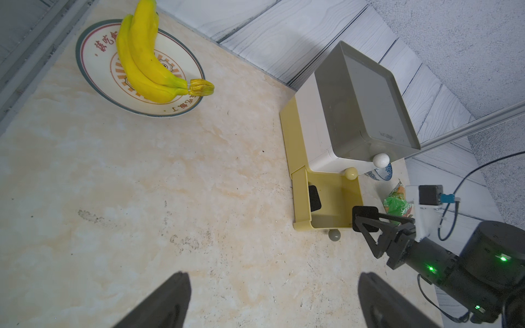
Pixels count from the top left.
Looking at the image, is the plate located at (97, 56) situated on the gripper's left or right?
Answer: Left.
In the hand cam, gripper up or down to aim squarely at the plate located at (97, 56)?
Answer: Up.
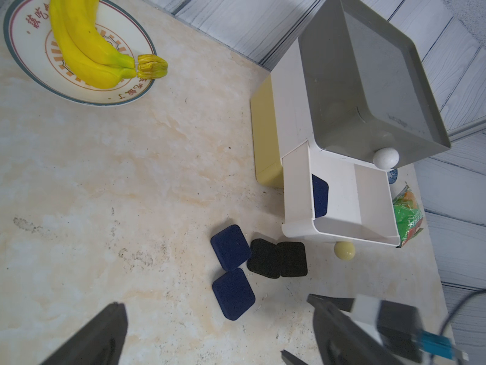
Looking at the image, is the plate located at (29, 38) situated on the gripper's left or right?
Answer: Left.
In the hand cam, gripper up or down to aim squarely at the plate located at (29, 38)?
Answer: Up.
